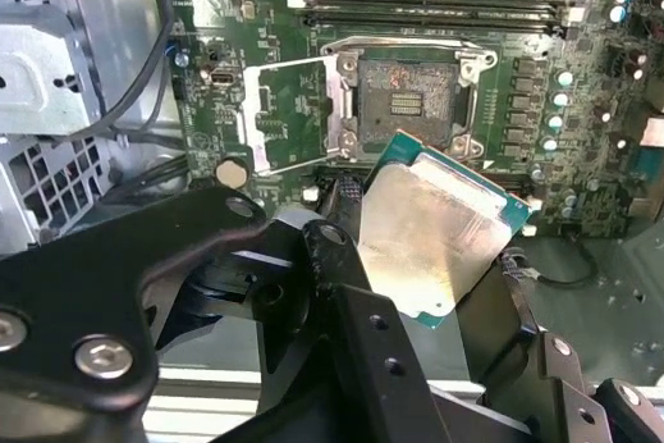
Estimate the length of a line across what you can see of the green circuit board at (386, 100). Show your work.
Physical size ≈ 28.4 cm
Edge pixels: (178, 100), (644, 100)
Size in pixels = 644 − 178 = 466 px
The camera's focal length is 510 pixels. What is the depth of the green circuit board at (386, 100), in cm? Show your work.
Distance from the camera = focal length × physical size / size in pixels = 510 × 28.4 / 466 = 31.1 cm
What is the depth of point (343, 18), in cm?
28.3
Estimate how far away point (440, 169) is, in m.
0.134
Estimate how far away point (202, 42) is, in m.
0.293
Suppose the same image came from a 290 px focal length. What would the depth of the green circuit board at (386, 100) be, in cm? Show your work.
Distance from the camera = focal length × physical size / size in pixels = 290 × 28.4 / 466 = 17.7 cm
